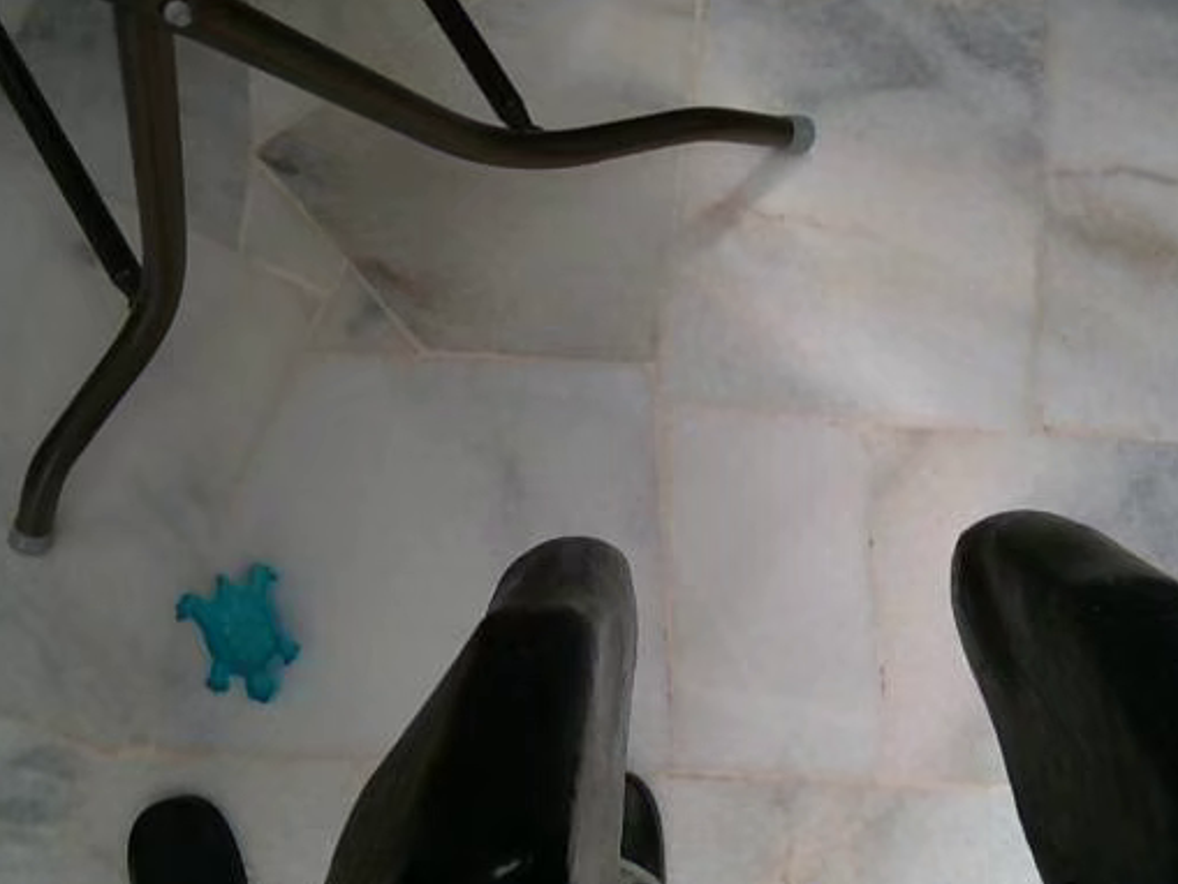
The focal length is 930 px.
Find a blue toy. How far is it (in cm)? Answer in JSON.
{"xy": [237, 635], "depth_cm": 63.8}
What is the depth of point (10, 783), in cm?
63.7
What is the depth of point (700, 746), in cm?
64.2
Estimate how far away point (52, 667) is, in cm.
64.7
